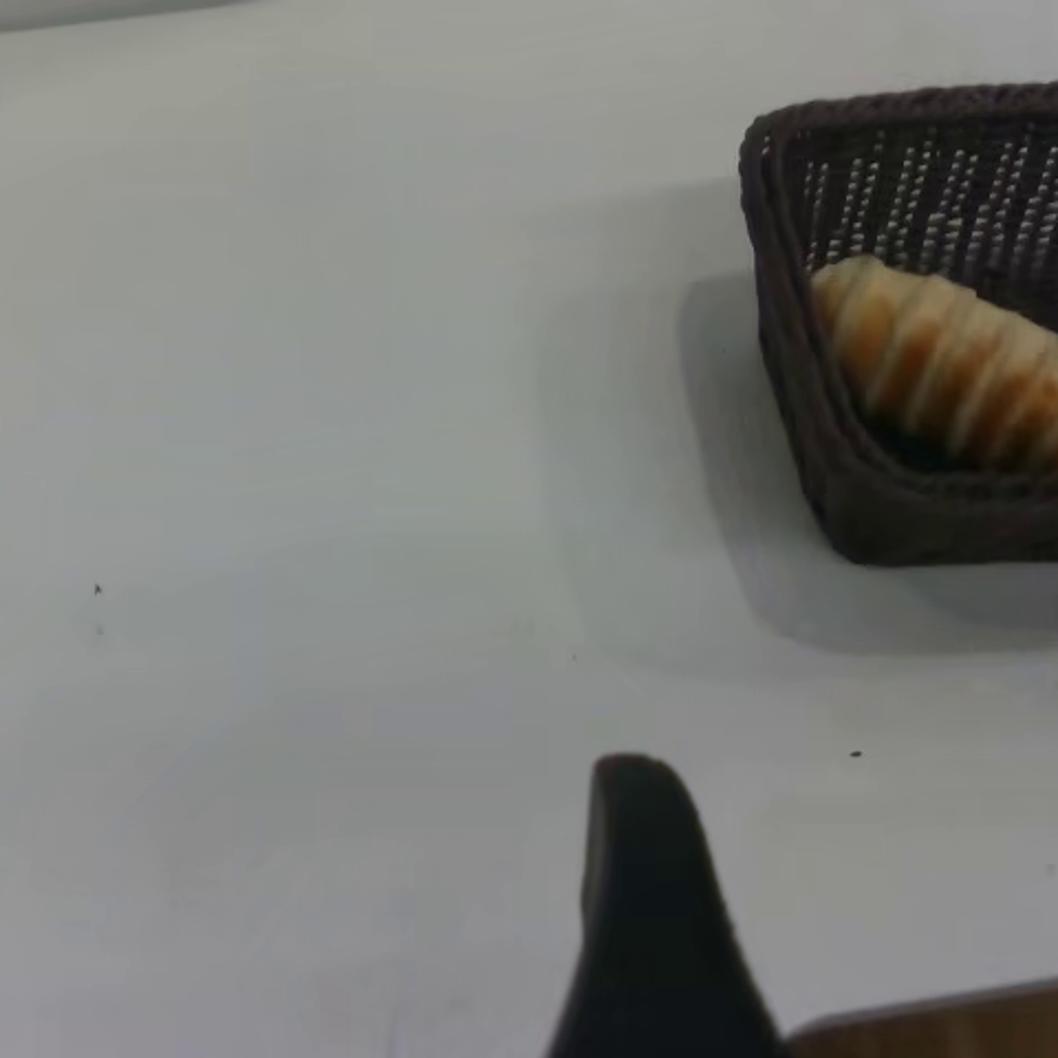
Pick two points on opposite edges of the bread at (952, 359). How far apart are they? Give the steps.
Real size ≈ 5.5 cm
Endpoints: (915, 434), (982, 300)
Apparent size = √((982 - 915)² + (434 - 300)²) = 150 px
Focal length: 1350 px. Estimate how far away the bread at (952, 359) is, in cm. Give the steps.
Distance = focal length · real size / apparent size = 1350 · 5.5 / 150 = 49.5 cm
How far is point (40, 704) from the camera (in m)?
0.524
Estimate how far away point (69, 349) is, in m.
0.618
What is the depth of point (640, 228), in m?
0.644
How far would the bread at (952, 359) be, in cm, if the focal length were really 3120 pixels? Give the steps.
Distance = focal length · real size / apparent size = 3120 · 5.5 / 150 = 114.4 cm
